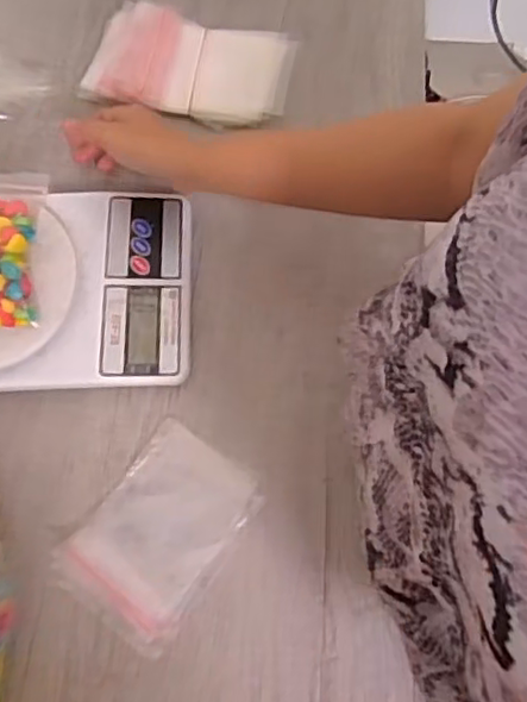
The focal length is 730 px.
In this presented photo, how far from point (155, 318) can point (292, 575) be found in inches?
8.00

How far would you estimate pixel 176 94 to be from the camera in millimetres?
610

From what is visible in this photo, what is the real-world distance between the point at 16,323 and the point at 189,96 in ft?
0.800

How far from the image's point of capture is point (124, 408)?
1.776ft

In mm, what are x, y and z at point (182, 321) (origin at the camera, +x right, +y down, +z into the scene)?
(-60, -23, 550)

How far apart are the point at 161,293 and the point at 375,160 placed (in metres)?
0.196

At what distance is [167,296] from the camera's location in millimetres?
553

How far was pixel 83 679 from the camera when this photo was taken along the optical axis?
502 millimetres

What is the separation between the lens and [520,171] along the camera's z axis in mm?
272

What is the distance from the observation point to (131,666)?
500 mm

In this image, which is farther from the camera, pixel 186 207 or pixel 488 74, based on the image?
pixel 488 74

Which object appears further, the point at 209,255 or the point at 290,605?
the point at 209,255

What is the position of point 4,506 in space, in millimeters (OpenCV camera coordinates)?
(-179, 105, 535)

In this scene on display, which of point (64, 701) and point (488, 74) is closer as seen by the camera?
point (64, 701)

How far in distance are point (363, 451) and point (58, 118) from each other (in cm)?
38.5

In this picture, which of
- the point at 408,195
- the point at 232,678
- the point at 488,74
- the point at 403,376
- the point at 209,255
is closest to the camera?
the point at 403,376

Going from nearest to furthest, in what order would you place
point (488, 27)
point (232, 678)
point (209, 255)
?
point (232, 678)
point (209, 255)
point (488, 27)

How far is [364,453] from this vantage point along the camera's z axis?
1.343 ft

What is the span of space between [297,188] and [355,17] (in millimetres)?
265

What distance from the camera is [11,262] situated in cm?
51.1

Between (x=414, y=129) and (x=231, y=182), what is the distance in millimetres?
136

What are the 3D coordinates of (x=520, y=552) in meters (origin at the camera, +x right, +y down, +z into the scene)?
(0.090, 0.069, 0.261)

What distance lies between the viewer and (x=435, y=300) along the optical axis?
0.299m
